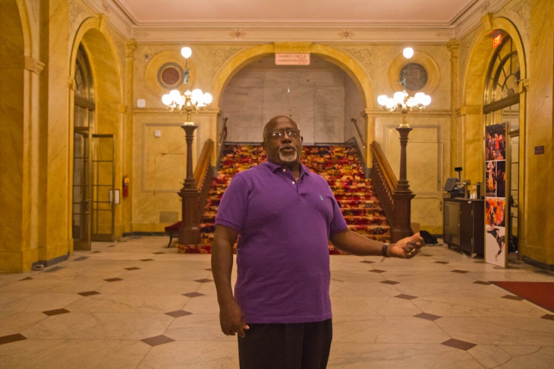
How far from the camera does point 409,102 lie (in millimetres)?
9234

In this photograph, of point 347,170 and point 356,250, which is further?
point 347,170

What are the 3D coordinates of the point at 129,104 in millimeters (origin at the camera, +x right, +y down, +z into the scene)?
(-3203, -1751, 10727)

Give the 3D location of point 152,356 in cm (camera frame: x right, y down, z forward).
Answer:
(-81, 112, 323)

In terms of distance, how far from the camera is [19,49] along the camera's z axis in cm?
635

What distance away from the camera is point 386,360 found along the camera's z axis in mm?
3164

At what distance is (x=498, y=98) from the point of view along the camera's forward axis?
9.53 meters

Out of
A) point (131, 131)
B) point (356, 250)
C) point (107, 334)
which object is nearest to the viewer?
point (356, 250)

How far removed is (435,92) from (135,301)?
8362mm

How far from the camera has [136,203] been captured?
10883 millimetres

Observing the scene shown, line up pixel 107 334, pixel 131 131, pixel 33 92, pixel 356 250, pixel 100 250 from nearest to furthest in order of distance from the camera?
pixel 356 250 < pixel 107 334 < pixel 33 92 < pixel 100 250 < pixel 131 131

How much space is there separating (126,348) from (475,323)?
2.75m

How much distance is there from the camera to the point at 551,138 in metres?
6.75

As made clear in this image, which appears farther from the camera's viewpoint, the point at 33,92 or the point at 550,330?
the point at 33,92

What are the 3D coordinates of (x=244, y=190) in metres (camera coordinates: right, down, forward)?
(-0.11, 0.02, 1.71)

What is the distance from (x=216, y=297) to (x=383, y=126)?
7059 mm

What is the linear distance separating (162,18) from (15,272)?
20.8ft

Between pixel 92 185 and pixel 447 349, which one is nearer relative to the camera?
pixel 447 349

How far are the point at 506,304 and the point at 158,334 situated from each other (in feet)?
10.7

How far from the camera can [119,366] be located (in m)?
3.05

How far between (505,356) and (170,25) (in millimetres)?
9523

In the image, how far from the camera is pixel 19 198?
6348 mm

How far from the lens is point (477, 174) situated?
33.7 feet
